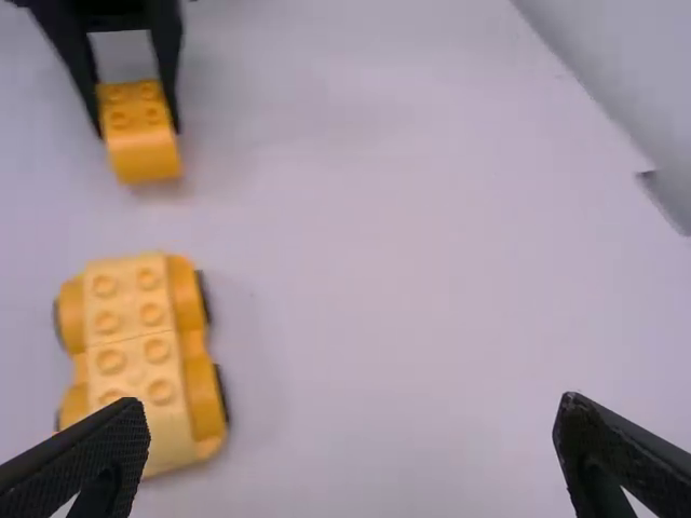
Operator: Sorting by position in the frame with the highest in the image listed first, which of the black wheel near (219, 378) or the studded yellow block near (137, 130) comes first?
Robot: the studded yellow block
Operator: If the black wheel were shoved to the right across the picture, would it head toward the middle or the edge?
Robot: the middle
